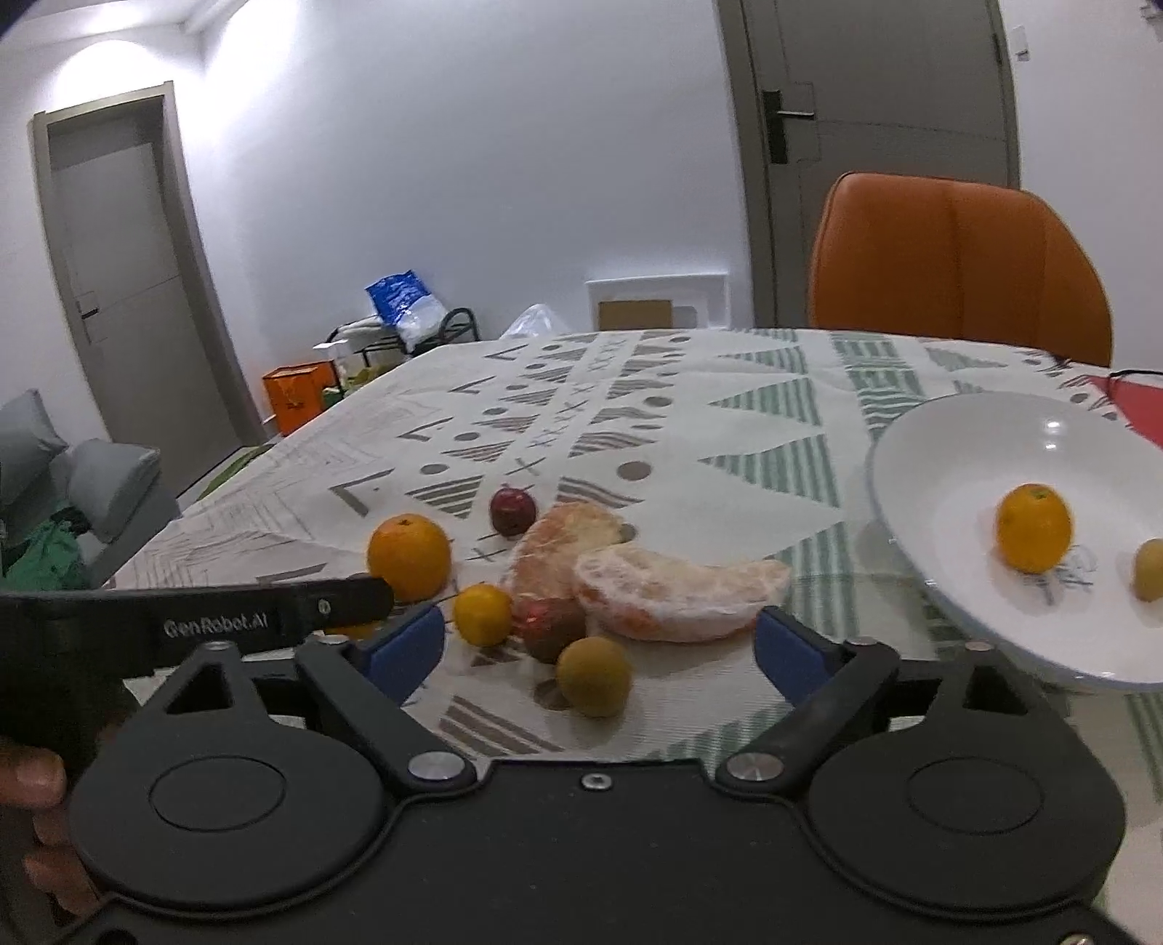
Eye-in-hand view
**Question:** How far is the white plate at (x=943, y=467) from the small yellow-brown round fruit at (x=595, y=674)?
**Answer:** Just about 19.8 centimeters.

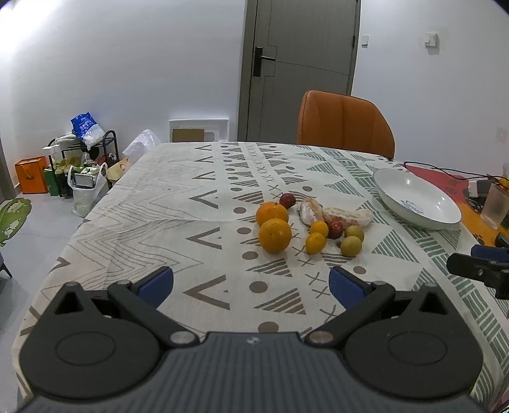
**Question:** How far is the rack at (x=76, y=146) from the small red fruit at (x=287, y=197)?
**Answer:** Just about 193.5 centimeters.

